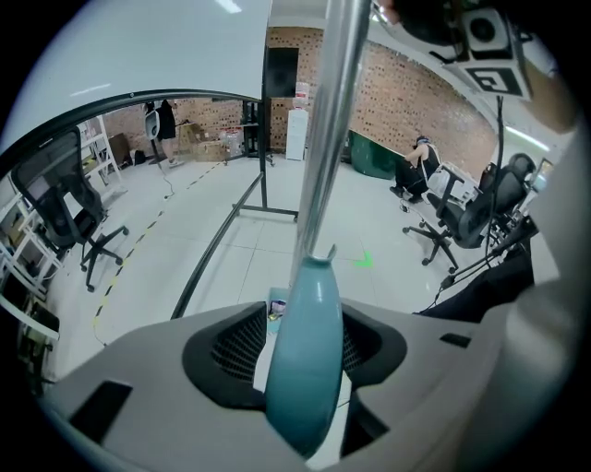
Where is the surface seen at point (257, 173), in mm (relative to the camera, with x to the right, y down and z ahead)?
(-537, -796, 1746)

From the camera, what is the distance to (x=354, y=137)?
189.8 cm

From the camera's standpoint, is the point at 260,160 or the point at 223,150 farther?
the point at 223,150

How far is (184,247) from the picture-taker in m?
0.820

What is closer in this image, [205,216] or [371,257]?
[371,257]

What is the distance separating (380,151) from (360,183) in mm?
708

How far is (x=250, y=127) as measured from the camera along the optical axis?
1892 millimetres

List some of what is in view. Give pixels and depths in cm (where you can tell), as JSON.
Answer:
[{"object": "teal broom grip", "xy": [305, 370]}, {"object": "small coloured scrap", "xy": [275, 311], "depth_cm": 60.3}, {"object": "seated person", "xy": [416, 167]}, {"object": "bare metal pole", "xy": [328, 130]}]

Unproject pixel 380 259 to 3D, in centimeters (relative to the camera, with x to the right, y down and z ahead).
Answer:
(62.4, 20.0, 93.5)

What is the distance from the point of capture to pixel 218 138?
7.443ft

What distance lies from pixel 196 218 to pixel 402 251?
1778 mm

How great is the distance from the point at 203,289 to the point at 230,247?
0.322 meters

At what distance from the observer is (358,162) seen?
216.1 centimetres

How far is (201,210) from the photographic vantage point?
3.649 feet

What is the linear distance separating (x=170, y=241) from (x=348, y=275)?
1.304 meters

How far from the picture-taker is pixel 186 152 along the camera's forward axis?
88.01 inches

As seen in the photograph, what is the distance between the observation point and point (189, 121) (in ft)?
6.389

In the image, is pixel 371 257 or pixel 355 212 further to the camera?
pixel 355 212
